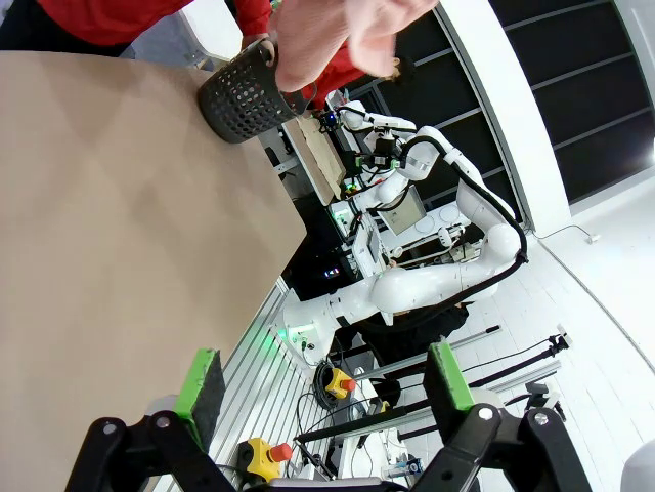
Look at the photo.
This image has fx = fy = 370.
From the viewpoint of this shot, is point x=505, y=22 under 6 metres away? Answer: yes
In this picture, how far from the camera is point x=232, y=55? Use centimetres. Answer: 121.2 centimetres
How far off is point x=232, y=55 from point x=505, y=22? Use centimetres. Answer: 390.9 centimetres
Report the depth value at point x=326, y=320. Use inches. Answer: 41.6 inches
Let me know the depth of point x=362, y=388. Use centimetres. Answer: 133.7 centimetres
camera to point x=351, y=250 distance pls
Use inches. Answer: 83.8 inches
